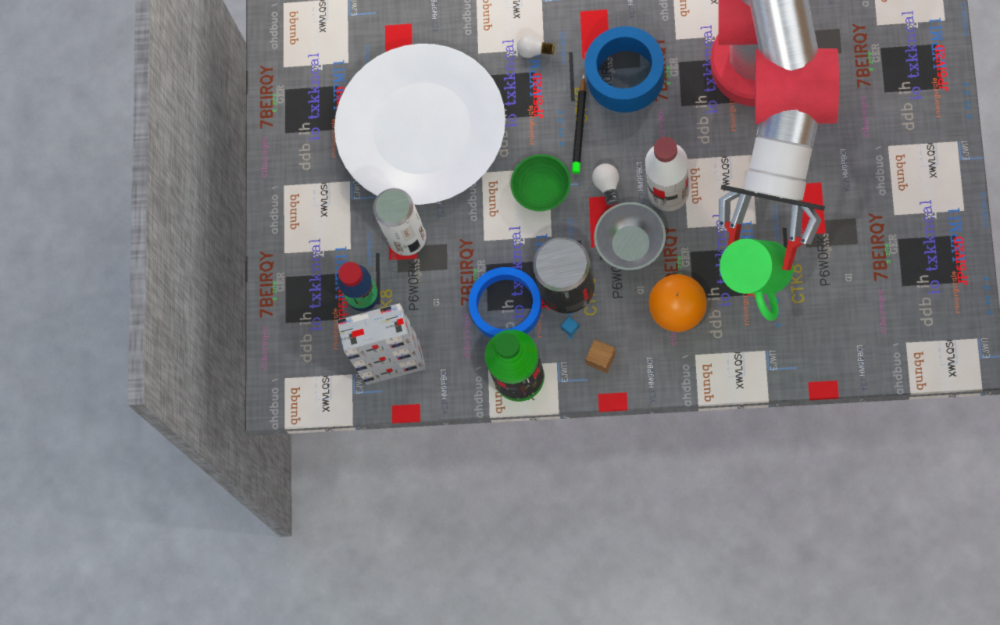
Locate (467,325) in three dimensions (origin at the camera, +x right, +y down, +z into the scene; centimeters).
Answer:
(-4.4, 1.7, 279.4)

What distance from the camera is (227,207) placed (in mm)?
3136

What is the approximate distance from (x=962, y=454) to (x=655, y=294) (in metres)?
0.92

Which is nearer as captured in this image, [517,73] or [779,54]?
[779,54]

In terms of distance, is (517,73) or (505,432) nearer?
(517,73)

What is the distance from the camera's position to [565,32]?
114.12 inches

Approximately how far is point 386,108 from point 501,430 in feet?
2.59

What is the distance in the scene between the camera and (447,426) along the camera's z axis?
11.498ft

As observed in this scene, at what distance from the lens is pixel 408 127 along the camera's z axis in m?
2.88

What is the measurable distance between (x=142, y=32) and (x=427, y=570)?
1.12 metres

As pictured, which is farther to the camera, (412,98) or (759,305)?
(412,98)

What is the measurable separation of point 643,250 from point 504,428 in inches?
30.55

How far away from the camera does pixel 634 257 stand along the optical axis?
9.161 feet

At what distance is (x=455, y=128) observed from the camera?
287.1 centimetres

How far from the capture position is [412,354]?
2.70 meters

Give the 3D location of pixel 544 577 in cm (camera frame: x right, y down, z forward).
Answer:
(7.4, 43.6, 341.6)

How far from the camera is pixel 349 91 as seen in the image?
2884mm

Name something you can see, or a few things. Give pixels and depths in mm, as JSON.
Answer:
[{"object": "bottle", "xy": [667, 175], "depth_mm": 2688}]
